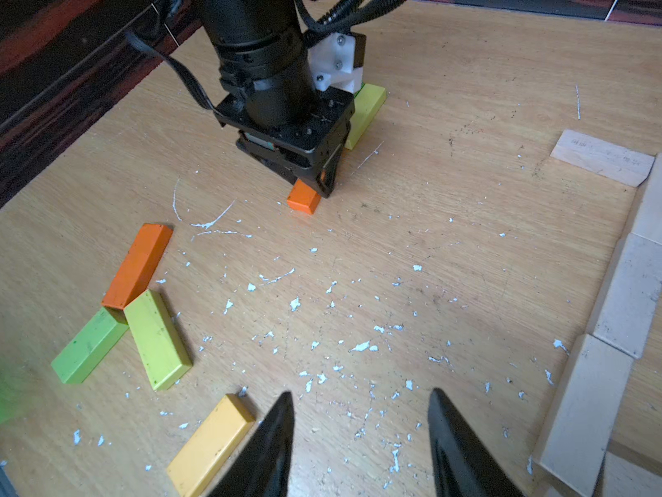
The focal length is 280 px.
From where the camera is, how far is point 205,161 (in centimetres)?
37.4

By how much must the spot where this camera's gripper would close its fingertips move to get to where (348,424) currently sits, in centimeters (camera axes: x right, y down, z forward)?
(0.5, 7.4, 11.6)

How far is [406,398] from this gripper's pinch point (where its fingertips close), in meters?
0.136

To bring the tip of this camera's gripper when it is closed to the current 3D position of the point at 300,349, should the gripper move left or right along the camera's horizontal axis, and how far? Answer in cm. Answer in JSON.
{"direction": "left", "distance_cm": 3.4}

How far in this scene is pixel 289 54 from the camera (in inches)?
7.01

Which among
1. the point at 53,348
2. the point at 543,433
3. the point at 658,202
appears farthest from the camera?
the point at 53,348

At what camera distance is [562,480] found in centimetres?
15.9

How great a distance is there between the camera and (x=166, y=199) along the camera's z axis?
362 mm

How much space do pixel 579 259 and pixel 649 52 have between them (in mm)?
283

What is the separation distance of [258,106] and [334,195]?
0.125m

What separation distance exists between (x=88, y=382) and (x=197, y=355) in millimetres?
109

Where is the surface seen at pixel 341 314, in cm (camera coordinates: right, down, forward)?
(1.1, 5.5, 24.7)

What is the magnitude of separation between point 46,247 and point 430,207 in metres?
0.462

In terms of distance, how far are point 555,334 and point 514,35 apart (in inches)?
14.51

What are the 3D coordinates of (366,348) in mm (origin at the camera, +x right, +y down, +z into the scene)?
(31, 77, 230)

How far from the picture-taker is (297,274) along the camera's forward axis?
0.274 m

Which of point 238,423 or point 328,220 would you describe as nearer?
point 238,423

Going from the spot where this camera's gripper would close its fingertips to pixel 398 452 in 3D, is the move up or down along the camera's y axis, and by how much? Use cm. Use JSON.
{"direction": "down", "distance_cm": 8.6}

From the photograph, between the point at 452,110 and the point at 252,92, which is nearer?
the point at 252,92

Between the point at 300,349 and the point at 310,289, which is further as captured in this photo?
the point at 310,289

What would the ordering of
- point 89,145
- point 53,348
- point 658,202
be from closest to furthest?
point 658,202, point 53,348, point 89,145

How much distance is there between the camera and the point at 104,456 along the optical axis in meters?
0.248

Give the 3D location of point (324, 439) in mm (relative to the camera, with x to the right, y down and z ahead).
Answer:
(-4, 134, 211)

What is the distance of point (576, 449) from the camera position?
16.2 centimetres

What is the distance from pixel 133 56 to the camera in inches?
20.63

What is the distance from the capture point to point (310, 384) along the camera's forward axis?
0.229 metres

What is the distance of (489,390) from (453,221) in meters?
0.137
